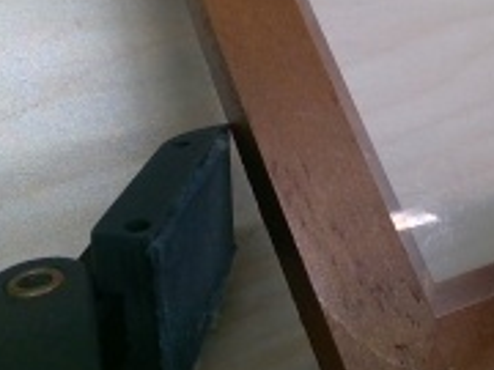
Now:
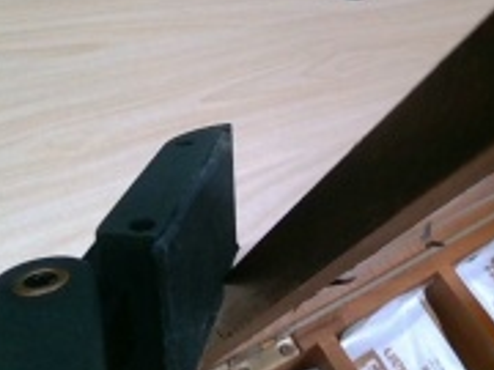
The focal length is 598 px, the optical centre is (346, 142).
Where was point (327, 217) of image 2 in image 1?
on the gripper
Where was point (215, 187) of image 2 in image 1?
on the gripper
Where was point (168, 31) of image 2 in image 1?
out of view
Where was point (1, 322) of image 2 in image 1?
on the gripper
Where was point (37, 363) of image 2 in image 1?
on the gripper
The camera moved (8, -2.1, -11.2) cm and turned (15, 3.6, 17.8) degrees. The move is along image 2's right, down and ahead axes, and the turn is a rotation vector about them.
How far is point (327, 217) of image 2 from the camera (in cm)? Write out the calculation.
Same point in image 1: it moves with the camera, so can't triangulate
Depth by eye ≈ 7.0 cm
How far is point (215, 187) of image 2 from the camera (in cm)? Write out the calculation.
Same point in image 1: it moves with the camera, so can't triangulate
Depth by eye ≈ 8.4 cm
